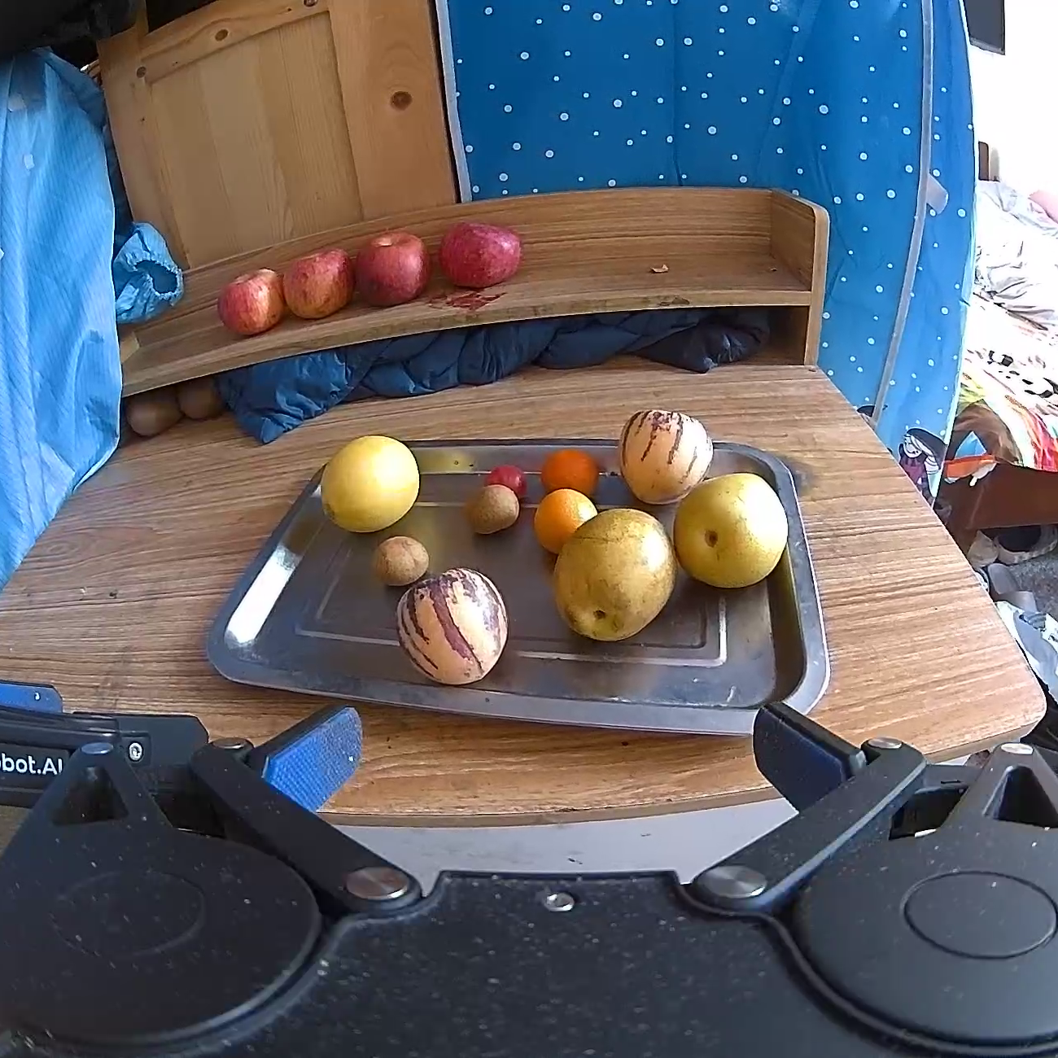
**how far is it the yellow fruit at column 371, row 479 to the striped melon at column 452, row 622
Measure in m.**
~0.130 meters.

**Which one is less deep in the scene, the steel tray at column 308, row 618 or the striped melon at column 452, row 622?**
The striped melon.

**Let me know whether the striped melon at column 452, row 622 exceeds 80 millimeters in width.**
No.

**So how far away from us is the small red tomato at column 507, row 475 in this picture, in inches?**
~14.0 inches.

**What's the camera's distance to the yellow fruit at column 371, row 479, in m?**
~0.327 meters.

